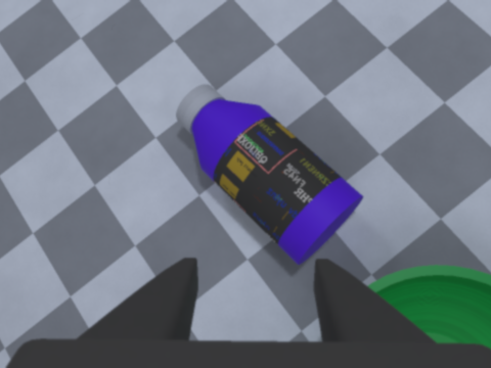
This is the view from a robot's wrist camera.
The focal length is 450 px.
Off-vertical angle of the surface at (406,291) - 34°
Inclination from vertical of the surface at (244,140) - 88°
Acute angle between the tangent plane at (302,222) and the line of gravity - 68°
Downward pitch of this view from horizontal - 72°
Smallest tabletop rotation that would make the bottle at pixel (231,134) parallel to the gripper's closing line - 45°
